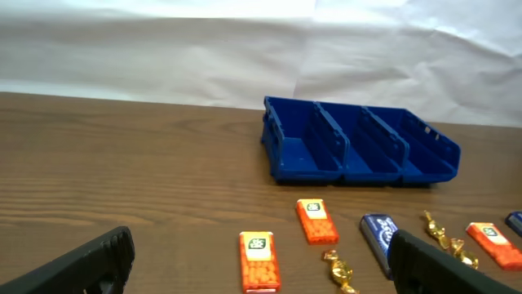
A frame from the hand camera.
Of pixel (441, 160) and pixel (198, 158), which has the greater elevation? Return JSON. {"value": "pixel (441, 160)"}
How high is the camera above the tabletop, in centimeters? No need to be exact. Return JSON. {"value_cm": 25}
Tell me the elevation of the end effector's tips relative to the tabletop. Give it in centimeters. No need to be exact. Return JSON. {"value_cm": 17}
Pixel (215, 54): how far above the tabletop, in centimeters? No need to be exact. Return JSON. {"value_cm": 12}
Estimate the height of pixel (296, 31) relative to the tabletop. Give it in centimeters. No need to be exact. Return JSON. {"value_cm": 18}
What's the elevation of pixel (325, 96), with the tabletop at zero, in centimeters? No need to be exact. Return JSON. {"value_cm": 5}
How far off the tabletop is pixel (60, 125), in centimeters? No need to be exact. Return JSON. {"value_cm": 0}
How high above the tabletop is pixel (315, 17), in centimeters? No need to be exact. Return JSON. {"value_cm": 22}
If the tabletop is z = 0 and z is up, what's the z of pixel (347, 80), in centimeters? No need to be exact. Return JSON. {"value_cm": 9}
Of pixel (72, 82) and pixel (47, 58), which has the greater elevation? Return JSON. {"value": "pixel (47, 58)"}
